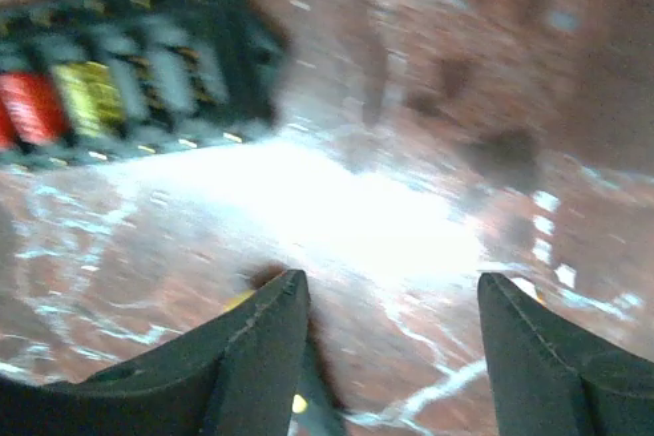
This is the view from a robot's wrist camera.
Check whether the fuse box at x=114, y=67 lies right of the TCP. nope
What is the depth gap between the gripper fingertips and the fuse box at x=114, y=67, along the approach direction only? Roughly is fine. 0.04m.
